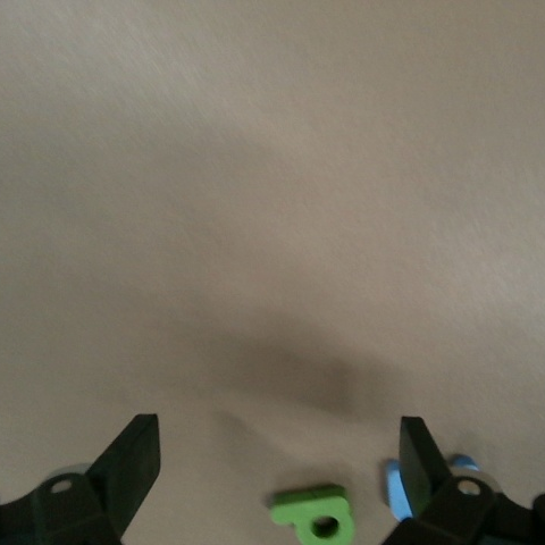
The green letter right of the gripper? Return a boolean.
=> True
